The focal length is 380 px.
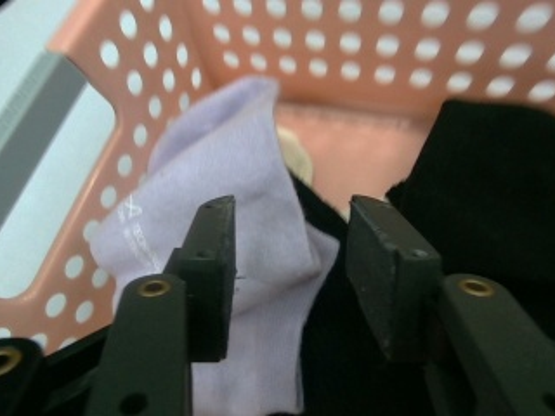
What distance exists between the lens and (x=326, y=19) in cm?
14.9

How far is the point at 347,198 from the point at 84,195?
107mm

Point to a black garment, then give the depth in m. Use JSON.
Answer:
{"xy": [522, 208], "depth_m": 0.121}

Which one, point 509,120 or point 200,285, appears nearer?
point 200,285

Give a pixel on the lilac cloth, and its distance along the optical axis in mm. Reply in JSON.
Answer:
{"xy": [243, 182], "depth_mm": 108}

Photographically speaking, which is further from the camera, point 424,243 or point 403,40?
point 403,40

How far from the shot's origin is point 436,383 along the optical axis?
0.240ft

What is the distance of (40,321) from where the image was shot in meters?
0.129

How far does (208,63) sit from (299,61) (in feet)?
0.155

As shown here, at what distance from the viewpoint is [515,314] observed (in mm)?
65

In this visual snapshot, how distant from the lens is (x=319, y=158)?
0.579 ft

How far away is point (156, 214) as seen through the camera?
0.119 meters

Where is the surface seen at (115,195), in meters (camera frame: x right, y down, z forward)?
(-0.066, -0.005, 0.151)

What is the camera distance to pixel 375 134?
0.176 metres

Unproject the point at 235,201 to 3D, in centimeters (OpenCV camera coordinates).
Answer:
(-1.2, -0.2, 10.7)

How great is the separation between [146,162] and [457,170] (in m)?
0.124

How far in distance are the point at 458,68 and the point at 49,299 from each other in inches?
6.95

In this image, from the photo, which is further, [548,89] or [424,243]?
[548,89]

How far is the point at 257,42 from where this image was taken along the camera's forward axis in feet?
0.557
